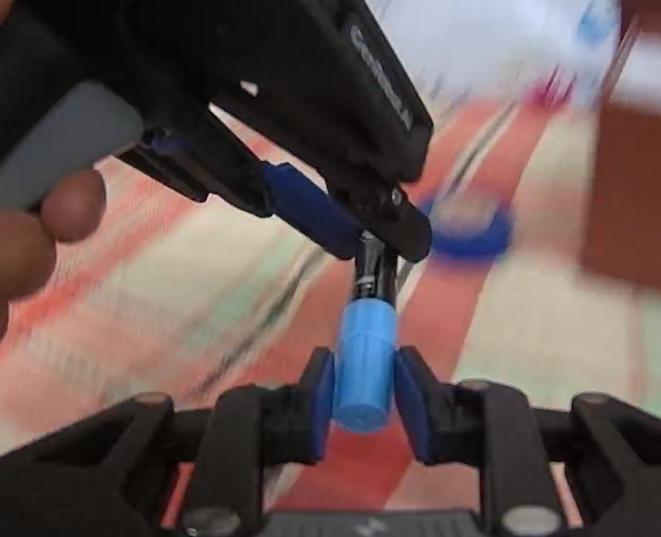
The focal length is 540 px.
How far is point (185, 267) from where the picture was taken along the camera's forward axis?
0.954 ft

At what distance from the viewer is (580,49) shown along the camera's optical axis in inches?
17.12

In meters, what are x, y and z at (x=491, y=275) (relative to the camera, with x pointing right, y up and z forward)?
(0.079, -0.004, 0.259)

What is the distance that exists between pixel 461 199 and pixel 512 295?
0.098m

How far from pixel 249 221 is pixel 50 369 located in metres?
0.150

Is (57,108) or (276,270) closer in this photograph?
(57,108)

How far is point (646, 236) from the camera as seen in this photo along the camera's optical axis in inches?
8.75

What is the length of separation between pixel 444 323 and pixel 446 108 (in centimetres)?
29.0

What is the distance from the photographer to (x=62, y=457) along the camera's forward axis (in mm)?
75

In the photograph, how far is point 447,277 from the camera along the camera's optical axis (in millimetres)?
262

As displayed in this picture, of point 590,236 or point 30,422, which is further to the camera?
point 590,236

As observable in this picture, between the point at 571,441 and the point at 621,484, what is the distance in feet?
0.082

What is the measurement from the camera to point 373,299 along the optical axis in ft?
0.467

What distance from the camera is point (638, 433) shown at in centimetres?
7.8

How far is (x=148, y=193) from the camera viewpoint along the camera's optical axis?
1.244 ft

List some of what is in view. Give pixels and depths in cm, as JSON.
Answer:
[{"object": "blue cap", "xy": [363, 366], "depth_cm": 12.6}]

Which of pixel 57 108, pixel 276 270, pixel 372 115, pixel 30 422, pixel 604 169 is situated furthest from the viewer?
pixel 276 270

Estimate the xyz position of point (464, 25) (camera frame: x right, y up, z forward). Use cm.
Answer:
(12.6, 23.3, 47.4)
